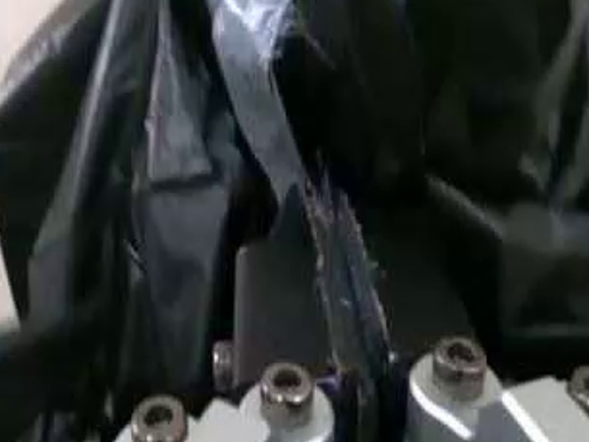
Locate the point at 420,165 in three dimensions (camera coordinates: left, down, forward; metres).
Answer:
(-0.026, -0.009, 0.134)

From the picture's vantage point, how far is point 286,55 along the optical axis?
128mm

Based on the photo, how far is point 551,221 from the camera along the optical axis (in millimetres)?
133

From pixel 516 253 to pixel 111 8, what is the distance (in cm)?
17.4

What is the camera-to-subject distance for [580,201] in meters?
0.14

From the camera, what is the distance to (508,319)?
13.1cm

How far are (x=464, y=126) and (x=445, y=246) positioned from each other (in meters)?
0.02

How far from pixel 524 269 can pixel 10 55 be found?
1.126ft

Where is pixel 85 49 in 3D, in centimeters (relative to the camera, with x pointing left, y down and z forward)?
(8.9, -5.5, 26.0)

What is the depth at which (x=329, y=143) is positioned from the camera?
137 millimetres

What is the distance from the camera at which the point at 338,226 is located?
0.13 m

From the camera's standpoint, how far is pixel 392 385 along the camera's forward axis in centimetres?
9.8

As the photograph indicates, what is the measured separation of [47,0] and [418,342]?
321mm

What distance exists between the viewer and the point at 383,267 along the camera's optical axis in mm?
117

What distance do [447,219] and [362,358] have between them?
4.1cm

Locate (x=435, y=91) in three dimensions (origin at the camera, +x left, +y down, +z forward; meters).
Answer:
(-0.029, -0.020, 0.134)

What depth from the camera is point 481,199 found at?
0.443 ft
